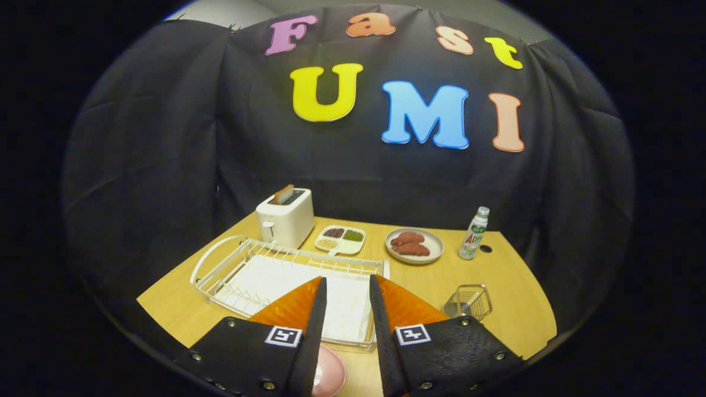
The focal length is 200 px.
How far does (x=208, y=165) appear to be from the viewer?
29.68 inches

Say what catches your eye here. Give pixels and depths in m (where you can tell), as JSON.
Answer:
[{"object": "white wire dish rack", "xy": [242, 265]}, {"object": "small wire basket", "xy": [468, 302]}, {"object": "white toaster", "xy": [285, 218], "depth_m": 0.523}, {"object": "grey plate", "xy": [415, 246], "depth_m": 0.605}, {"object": "pink plate", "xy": [329, 378]}, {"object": "wooden table", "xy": [519, 302]}]

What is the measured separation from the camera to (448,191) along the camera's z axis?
29.35 inches

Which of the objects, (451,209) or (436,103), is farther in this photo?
(451,209)

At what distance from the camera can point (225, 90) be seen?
2.322 feet

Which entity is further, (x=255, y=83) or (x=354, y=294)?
(x=255, y=83)

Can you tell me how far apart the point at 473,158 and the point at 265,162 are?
0.896 metres

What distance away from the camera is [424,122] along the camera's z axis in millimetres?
675

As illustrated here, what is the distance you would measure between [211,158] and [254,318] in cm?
98.9

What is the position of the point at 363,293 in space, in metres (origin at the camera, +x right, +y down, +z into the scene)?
(0.026, 0.257, 0.418)

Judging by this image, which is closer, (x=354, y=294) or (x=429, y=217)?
(x=354, y=294)

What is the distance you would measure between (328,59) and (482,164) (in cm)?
82.2

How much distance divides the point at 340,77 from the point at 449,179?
65.3cm

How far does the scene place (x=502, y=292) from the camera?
0.355m

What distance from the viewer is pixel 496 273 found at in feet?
1.452

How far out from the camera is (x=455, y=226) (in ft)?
2.582

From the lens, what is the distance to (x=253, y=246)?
1.861 feet

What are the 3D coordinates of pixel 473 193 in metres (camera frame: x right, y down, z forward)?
(0.510, -0.028, 0.724)
